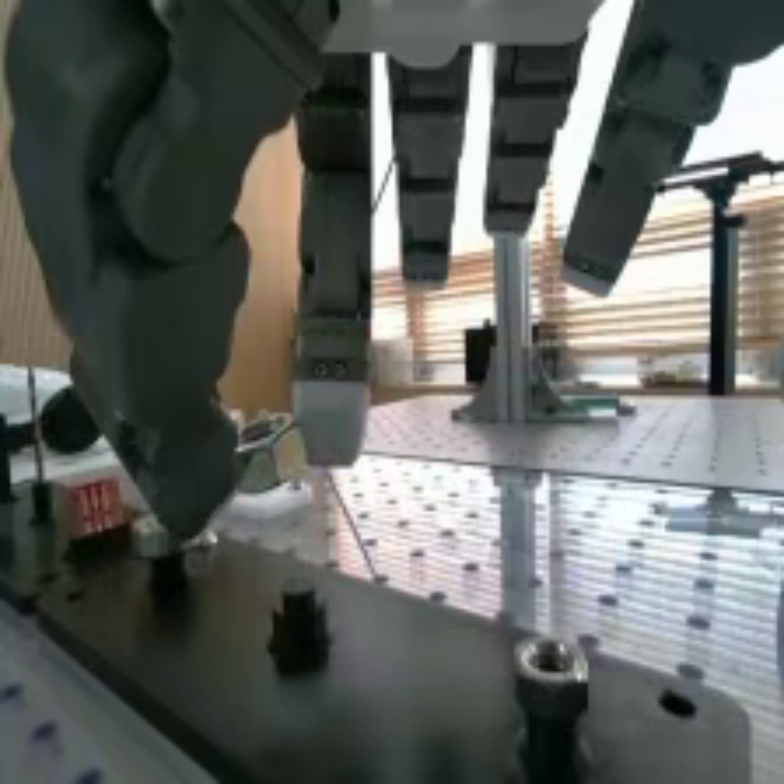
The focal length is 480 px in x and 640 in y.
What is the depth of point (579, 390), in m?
2.444
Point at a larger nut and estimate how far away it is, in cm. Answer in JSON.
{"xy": [551, 673], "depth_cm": 9.2}
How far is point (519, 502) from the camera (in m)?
0.253
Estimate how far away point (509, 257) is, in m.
0.517
